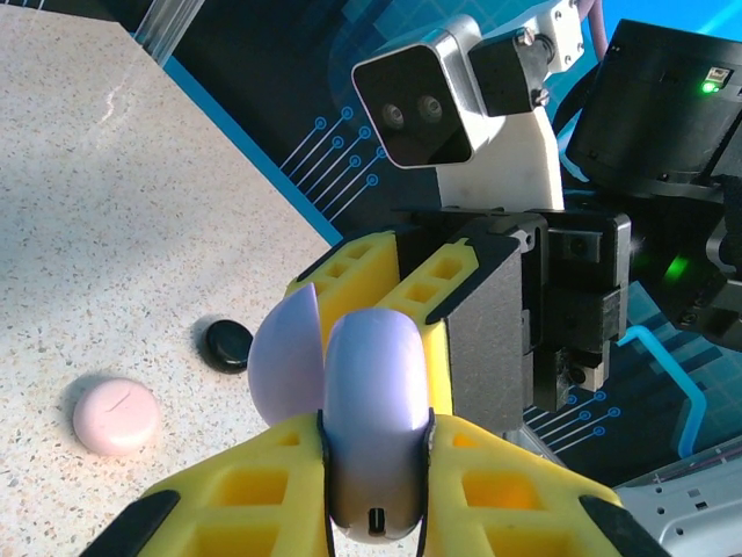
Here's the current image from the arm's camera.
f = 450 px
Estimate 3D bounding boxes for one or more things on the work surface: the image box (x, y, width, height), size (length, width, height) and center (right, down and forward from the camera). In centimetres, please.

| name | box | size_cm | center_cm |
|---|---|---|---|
| pink round object | [73, 378, 87, 78] | [4.5, 4.1, 2.1] | [-16.2, 9.0, 28.1] |

